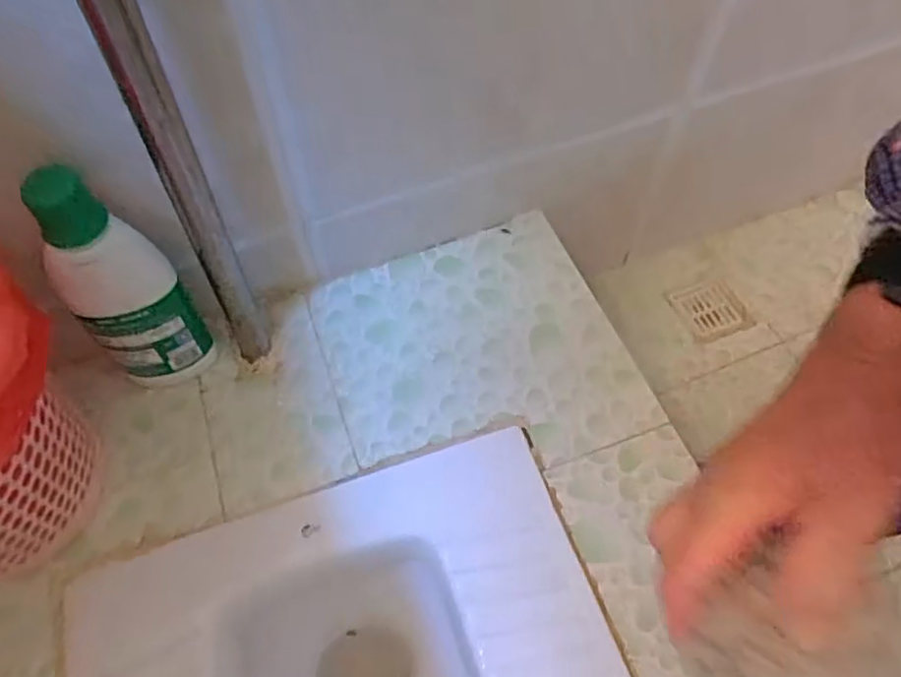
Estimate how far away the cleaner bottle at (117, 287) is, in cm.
54.7
